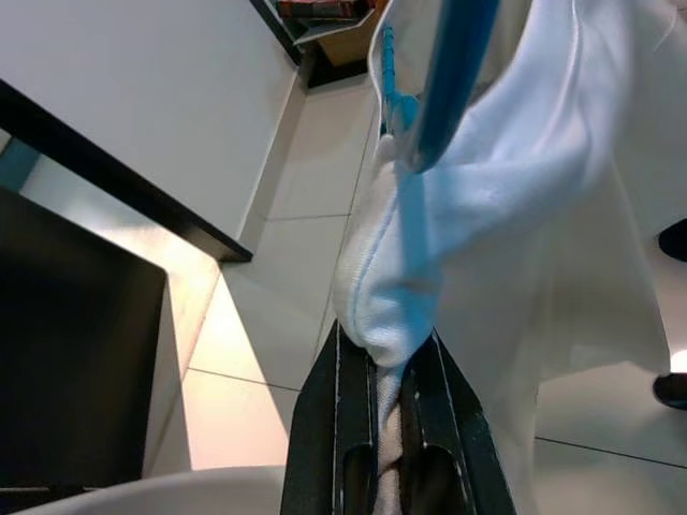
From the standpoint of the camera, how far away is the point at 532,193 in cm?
9.1

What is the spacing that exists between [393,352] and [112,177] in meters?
1.140

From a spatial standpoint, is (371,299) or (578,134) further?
(578,134)

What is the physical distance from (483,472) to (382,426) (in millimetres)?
17

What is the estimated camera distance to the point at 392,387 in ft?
0.245

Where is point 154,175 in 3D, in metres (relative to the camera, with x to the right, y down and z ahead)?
(-0.480, -0.200, 1.077)

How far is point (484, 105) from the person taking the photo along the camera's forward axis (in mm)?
85

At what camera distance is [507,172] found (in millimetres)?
87

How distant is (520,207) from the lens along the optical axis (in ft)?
0.290

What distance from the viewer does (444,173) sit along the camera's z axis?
0.260 ft

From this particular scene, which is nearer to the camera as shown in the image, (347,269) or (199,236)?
(347,269)

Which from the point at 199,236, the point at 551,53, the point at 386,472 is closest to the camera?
the point at 386,472

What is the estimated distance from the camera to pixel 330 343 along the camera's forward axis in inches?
3.22

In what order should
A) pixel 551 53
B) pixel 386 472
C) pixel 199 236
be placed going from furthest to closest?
pixel 199 236 > pixel 551 53 > pixel 386 472

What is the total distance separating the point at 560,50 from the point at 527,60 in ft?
0.044

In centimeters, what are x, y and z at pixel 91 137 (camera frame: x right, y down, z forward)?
(-57.0, -26.4, 96.6)

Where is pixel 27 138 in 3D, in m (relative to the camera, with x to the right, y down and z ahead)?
(-0.700, -0.256, 0.948)

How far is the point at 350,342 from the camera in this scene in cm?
7.9

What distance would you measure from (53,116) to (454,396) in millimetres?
1104

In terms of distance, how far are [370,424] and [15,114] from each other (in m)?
1.133

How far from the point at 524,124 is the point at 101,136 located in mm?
1096

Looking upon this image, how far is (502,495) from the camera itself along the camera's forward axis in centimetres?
6.5

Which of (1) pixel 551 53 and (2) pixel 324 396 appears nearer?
(2) pixel 324 396
